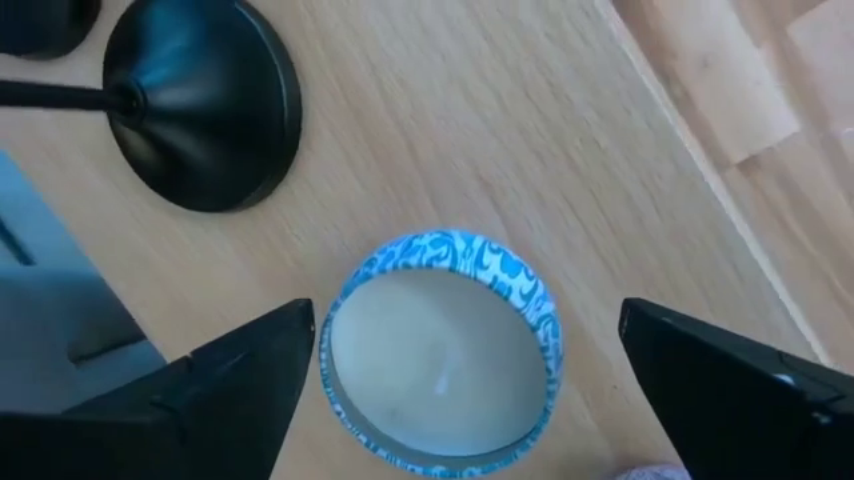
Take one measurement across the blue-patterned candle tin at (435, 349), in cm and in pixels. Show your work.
Actual size ≈ 5.6 cm
Endpoints: (337, 300), (553, 408)
Size in pixels = √((553 − 337)² + (408 − 300)²) = 241 px
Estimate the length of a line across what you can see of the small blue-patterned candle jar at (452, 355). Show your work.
Actual size ≈ 5.7 cm
Endpoints: (332, 308), (556, 397)
Size in pixels = √((556 − 332)² + (397 − 308)²) = 241 px
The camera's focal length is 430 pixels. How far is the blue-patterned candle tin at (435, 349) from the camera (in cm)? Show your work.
Depth = focal length × actual size / size in pixels = 430 × 5.6 / 241 = 10.0 cm
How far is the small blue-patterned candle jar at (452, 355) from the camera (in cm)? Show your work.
Depth = focal length × actual size / size in pixels = 430 × 5.7 / 241 = 10.2 cm
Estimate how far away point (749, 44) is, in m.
0.218
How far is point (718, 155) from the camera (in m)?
0.235
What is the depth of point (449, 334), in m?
0.102
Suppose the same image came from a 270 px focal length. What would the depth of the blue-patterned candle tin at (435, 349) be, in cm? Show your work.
Depth = focal length × actual size / size in pixels = 270 × 5.6 / 241 = 6.3 cm
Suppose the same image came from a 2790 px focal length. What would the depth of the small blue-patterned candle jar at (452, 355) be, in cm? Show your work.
Depth = focal length × actual size / size in pixels = 2790 × 5.7 / 241 = 66.0 cm
